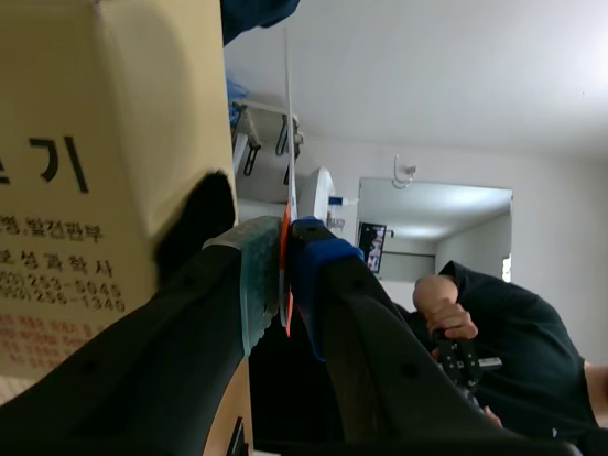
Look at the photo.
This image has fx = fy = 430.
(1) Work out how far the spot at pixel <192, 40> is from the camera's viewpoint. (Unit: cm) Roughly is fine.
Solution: about 17 centimeters
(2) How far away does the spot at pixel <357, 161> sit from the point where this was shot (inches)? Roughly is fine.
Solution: about 97 inches
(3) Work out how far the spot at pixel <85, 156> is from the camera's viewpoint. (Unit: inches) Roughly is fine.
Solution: about 5 inches
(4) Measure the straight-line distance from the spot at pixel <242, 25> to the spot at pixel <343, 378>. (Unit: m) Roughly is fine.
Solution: about 0.58 meters
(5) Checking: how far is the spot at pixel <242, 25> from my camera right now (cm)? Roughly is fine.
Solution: about 57 centimeters
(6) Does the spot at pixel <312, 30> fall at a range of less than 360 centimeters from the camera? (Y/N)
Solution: Y
